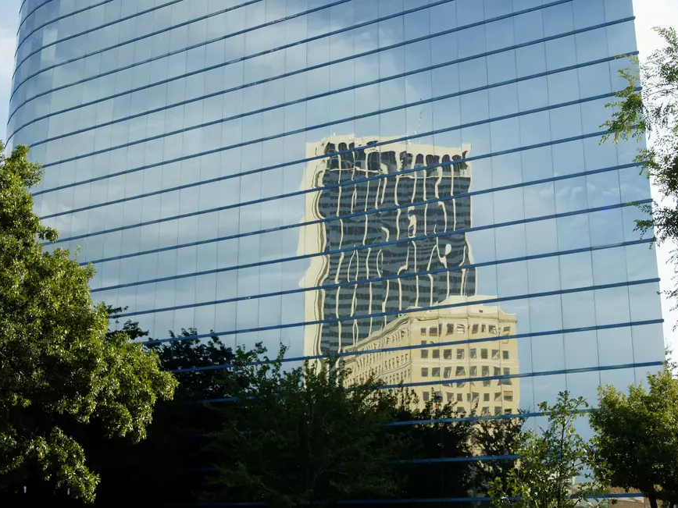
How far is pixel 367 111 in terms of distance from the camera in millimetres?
45166

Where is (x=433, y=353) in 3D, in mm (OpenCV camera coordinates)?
(4448, 4688, 39526)

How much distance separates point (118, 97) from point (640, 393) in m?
39.0

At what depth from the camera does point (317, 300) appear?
43.7 meters

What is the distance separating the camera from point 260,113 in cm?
4919

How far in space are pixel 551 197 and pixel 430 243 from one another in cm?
611

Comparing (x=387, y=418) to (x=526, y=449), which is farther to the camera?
(x=387, y=418)

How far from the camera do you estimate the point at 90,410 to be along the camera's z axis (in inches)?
886

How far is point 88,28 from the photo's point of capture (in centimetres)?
5859

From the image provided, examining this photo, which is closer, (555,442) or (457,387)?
(555,442)

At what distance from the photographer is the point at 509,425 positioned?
1449 inches

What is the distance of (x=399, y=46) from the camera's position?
148 ft

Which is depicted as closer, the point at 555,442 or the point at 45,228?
the point at 555,442

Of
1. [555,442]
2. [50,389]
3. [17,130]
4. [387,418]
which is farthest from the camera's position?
[17,130]

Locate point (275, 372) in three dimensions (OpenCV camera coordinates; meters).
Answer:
(-2.72, 5.08, 35.77)

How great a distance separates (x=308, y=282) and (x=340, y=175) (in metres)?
6.01

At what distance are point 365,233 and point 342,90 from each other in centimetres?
879

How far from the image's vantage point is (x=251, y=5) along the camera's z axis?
5160 cm

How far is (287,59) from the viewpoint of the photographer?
49.1 meters

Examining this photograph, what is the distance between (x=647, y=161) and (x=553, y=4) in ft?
80.6

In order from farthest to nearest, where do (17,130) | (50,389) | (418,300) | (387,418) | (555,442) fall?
(17,130)
(418,300)
(387,418)
(50,389)
(555,442)

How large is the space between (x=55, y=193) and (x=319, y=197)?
21.9 meters

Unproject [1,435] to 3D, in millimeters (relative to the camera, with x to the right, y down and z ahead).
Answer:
(-9078, 4902, 22465)
